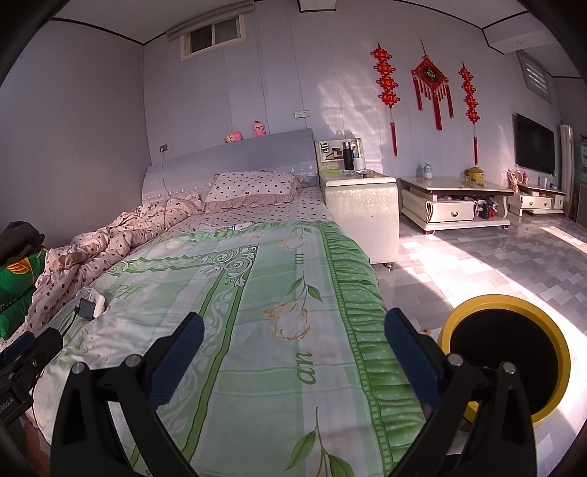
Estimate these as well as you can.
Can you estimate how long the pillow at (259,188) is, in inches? around 31.3 inches
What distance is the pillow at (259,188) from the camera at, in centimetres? around 172.3 centimetres
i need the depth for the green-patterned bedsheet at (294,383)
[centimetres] around 26.8 centimetres
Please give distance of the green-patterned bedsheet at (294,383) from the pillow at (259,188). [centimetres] around 162.4 centimetres
